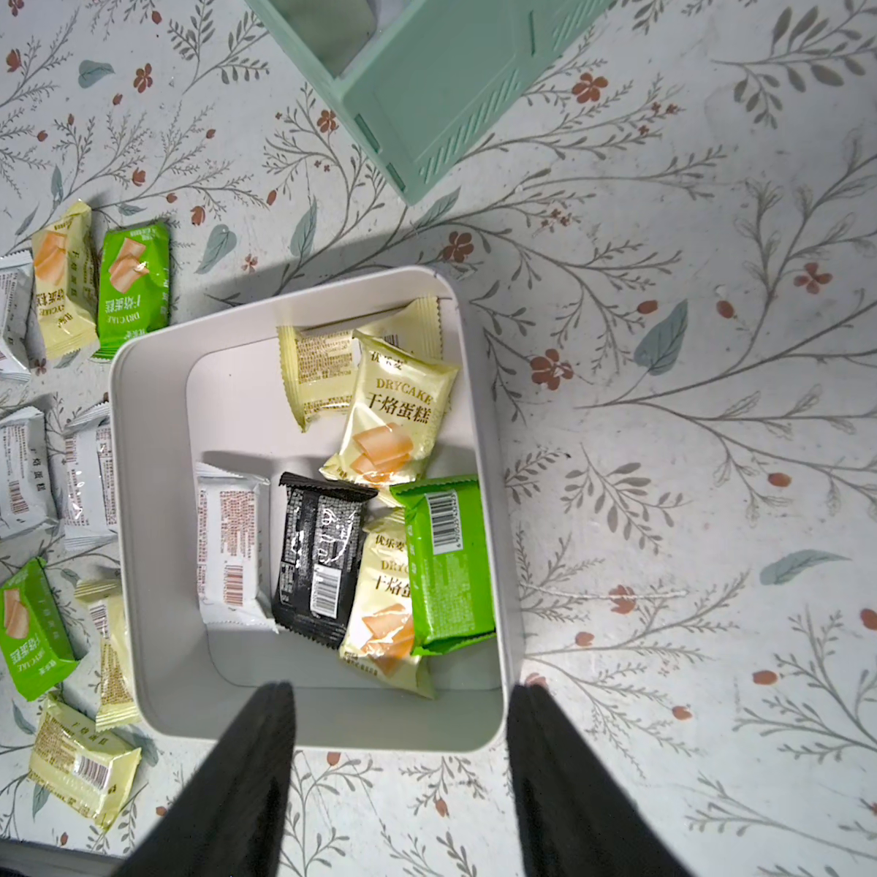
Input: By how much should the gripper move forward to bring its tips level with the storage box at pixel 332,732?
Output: Only counting the approach direction, the storage box at pixel 332,732 is forward of the fingertip plane by 0.077 meters.
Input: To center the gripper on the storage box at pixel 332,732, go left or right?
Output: From the hand's current position, the storage box at pixel 332,732 is to the left.
